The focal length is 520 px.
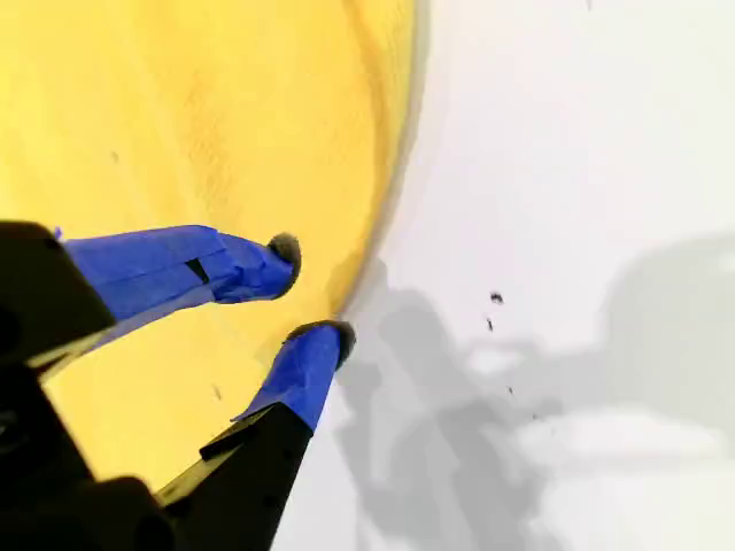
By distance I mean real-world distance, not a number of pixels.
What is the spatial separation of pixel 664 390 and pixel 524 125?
7.5 centimetres

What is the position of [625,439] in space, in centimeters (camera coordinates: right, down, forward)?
(6.7, 4.3, 13.7)

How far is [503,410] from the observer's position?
0.156 m

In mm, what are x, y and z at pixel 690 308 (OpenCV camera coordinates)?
(73, 8, 120)

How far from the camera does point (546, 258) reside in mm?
139

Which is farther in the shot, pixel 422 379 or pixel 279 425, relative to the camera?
pixel 422 379

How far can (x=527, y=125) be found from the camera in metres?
0.136

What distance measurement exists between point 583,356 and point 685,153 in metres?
0.055

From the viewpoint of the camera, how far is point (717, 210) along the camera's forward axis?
11.4cm

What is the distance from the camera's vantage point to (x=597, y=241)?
13.1 centimetres

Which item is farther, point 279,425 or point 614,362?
point 614,362

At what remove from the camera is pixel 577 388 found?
0.465 feet

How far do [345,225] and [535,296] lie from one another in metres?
0.066

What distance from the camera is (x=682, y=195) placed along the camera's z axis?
118mm

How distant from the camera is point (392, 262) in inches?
6.55

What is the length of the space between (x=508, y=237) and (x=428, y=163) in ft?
0.104

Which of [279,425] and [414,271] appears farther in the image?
[414,271]
